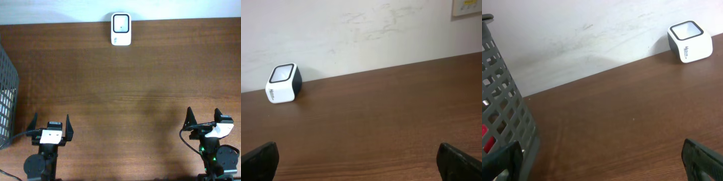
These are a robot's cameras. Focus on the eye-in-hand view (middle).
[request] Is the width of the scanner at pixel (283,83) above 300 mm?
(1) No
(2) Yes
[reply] 1
